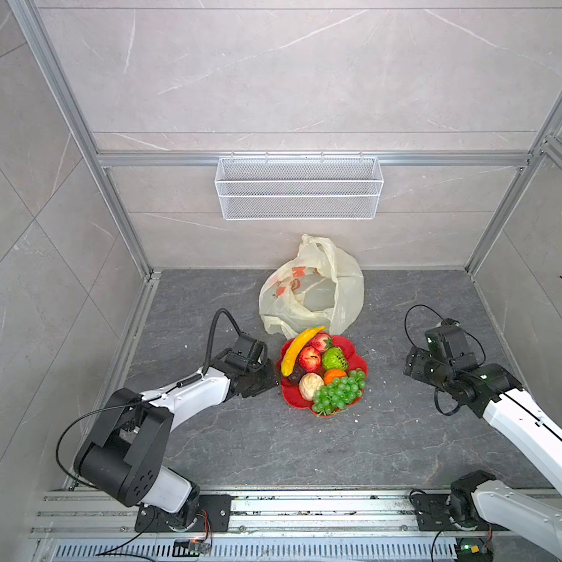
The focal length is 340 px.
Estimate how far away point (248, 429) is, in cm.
87.7
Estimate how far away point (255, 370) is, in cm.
75.8
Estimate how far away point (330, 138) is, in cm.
90.1
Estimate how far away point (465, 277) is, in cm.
125.3
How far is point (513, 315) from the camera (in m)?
1.084
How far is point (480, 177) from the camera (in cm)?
99.2
